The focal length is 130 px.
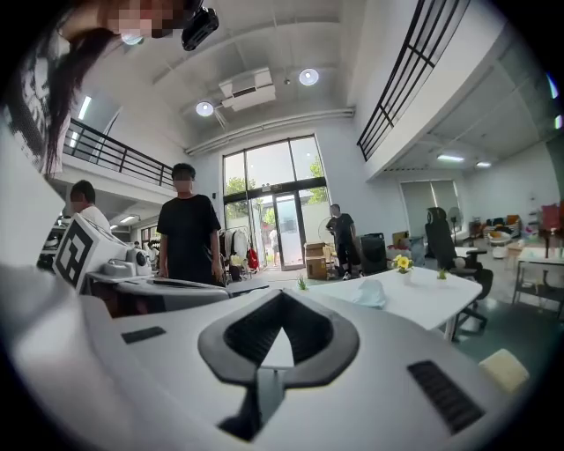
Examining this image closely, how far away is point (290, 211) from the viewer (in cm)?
404.4

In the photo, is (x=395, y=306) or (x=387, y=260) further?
(x=387, y=260)

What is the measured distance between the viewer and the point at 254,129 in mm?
3705

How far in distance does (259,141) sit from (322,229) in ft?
11.67

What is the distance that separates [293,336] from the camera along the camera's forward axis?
0.08 metres

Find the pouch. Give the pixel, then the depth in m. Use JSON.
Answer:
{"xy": [369, 292], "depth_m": 0.487}

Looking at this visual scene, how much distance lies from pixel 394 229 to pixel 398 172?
181.3 centimetres

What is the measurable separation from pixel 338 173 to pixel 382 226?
6.497 ft

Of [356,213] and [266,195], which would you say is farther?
[266,195]

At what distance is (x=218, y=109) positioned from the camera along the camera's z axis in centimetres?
321.7

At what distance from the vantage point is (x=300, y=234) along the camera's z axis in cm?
391.8

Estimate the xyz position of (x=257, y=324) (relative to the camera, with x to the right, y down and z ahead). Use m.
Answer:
(-0.016, 0.065, 0.072)

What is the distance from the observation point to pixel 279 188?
4.10 m

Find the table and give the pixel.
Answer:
(413, 304)

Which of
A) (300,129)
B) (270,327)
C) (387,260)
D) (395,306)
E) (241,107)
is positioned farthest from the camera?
(300,129)

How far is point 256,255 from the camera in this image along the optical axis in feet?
12.39

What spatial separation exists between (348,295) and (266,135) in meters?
4.80

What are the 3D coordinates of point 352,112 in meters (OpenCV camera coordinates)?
(2.239, -3.551, 3.239)

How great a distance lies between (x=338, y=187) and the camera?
353.1cm
